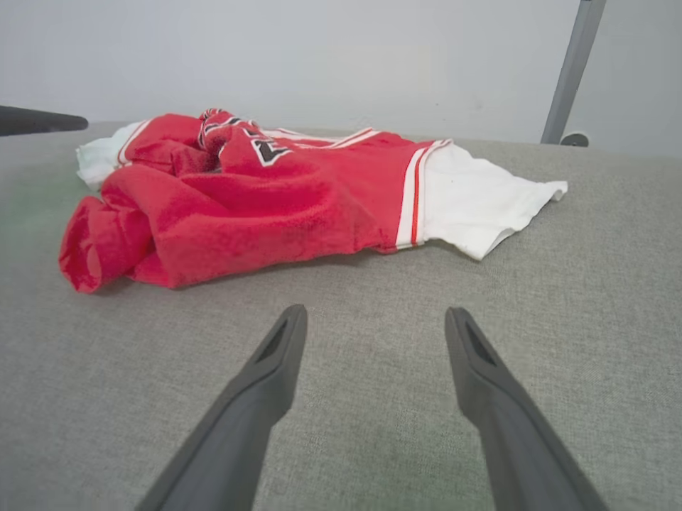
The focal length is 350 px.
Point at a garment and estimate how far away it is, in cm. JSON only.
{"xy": [259, 198], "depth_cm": 22.6}
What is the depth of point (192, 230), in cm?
21.6
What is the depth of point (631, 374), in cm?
19.1
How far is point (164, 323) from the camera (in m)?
0.227
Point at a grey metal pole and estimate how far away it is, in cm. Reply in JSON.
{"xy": [567, 70], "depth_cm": 47.7}
